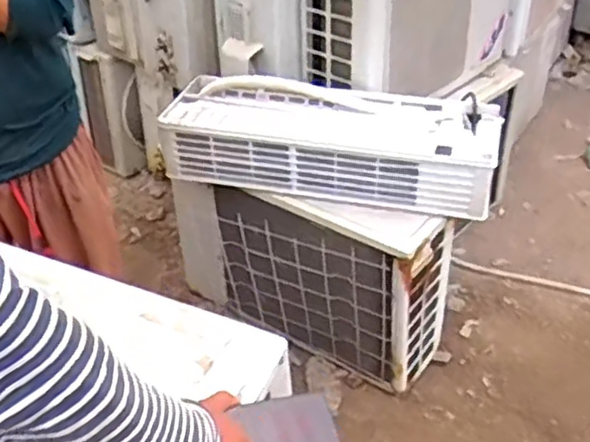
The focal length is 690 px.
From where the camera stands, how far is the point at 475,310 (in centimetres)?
218.7

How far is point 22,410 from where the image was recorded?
582 millimetres

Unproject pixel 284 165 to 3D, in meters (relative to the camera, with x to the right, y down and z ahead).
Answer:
(-0.027, -0.139, 1.744)

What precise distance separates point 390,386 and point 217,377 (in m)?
1.141

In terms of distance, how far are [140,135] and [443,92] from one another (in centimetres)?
130.6

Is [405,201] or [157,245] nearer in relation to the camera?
[405,201]

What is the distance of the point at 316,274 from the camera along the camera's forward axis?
5.839 ft

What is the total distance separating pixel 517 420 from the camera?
1.873 metres

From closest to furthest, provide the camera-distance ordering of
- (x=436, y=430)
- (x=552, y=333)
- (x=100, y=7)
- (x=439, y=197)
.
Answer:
(x=439, y=197), (x=436, y=430), (x=552, y=333), (x=100, y=7)

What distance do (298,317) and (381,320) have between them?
0.943 ft

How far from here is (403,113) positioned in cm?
179.2

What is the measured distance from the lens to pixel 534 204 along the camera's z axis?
102.79 inches

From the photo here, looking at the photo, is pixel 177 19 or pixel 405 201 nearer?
pixel 405 201

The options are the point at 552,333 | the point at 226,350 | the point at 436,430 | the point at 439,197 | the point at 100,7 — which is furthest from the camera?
the point at 100,7

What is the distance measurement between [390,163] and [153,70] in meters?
1.092

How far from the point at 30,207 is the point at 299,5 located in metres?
0.942

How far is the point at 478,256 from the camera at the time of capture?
7.649 feet

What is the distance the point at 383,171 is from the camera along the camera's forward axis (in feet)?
5.412

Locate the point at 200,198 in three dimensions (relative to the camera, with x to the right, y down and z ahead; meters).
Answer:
(-0.263, -0.062, 1.935)

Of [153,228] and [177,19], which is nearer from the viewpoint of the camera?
[177,19]

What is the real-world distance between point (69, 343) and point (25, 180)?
922mm

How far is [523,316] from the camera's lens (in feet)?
7.161

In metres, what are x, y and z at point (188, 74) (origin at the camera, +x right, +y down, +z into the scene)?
(-0.353, -0.487, 2.300)
